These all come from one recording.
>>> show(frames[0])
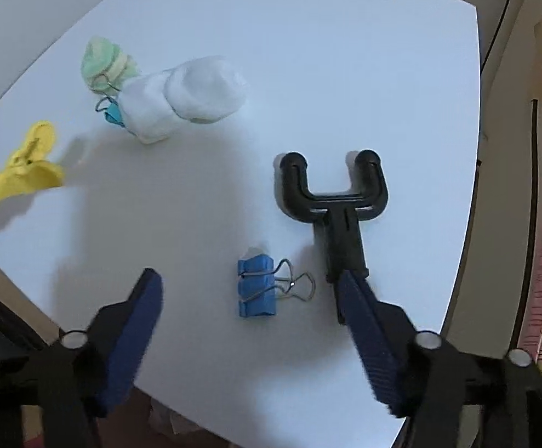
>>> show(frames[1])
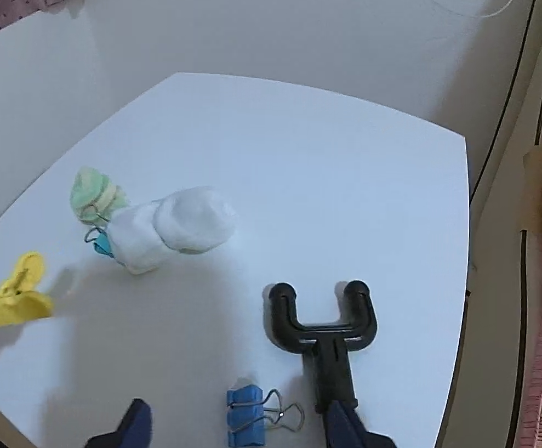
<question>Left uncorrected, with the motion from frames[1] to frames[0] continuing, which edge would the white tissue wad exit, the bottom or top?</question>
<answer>top</answer>
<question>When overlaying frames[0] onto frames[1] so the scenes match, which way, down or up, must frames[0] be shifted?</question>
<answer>down</answer>
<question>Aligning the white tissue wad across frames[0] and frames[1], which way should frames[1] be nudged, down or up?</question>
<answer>up</answer>
